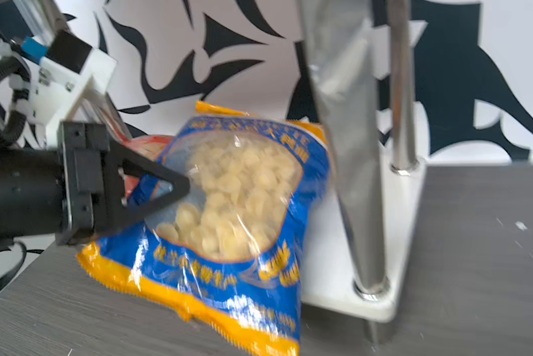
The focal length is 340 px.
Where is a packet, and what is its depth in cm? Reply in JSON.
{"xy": [209, 258], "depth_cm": 27.1}
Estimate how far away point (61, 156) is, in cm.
22.6
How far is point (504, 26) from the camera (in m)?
0.39
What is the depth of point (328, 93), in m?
0.19
